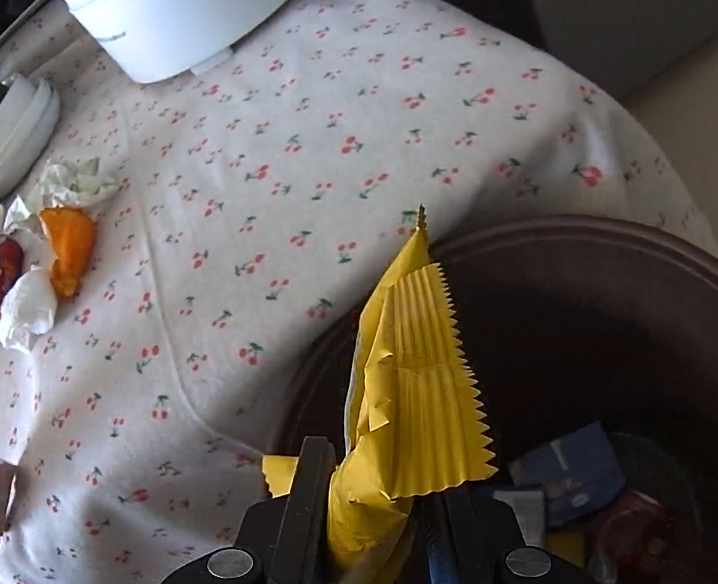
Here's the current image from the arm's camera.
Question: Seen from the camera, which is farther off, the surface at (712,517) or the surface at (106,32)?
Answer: the surface at (106,32)

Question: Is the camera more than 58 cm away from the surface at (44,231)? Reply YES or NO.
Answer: NO

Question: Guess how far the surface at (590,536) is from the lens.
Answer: 40.8 cm

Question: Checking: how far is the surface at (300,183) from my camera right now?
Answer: 32.2 cm

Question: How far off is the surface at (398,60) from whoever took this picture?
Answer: 34.7 cm

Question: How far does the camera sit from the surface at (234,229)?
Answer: 32.7 cm

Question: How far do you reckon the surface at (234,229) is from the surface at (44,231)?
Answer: 20.9 cm

